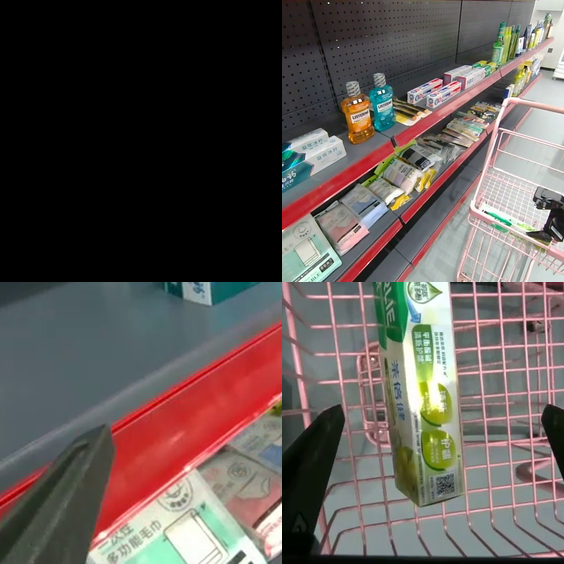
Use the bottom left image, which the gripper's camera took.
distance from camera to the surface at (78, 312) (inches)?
11.3 in.
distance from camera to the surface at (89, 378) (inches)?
8.7 in.
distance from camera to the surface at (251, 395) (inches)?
9.3 in.
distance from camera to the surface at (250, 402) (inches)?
9.3 in.
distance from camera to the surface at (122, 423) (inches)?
7.8 in.
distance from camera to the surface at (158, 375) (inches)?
8.4 in.
